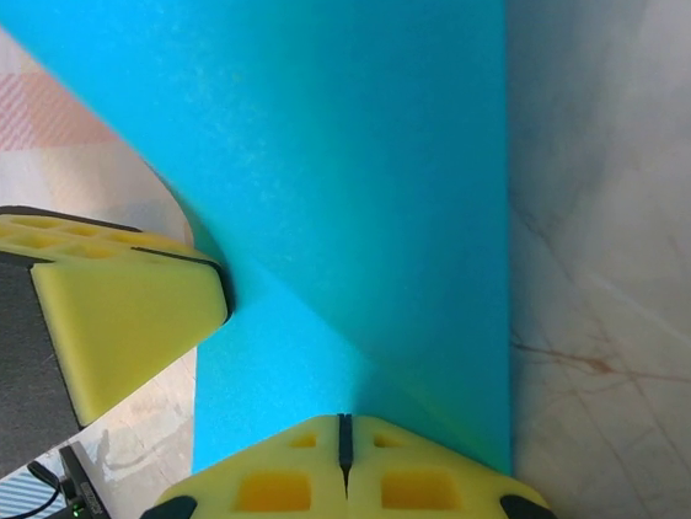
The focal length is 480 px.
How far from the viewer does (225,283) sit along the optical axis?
12.1cm

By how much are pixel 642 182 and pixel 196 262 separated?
9.5 centimetres

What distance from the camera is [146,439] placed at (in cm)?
22.7

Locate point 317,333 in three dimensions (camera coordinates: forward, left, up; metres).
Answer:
(0.094, 0.005, -0.015)

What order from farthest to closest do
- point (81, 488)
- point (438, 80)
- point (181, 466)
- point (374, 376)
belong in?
point (81, 488)
point (181, 466)
point (374, 376)
point (438, 80)

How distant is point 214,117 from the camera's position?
0.334 ft

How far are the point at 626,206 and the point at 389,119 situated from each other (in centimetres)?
3.2

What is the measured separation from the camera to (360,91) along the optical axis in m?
0.07

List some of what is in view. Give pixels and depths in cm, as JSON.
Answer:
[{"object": "sheet", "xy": [359, 175], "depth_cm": 7.4}]

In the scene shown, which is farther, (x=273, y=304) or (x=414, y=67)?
(x=273, y=304)

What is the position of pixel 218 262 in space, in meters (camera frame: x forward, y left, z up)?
(0.120, 0.032, -0.001)

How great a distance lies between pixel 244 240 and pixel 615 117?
7.7cm

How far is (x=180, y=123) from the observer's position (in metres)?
0.12

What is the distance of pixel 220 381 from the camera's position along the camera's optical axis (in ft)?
0.45

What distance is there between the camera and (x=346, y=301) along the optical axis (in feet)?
0.28

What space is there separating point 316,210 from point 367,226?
0.040 feet

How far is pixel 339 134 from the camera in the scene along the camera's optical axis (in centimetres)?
7.5

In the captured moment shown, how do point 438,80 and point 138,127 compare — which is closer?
point 438,80
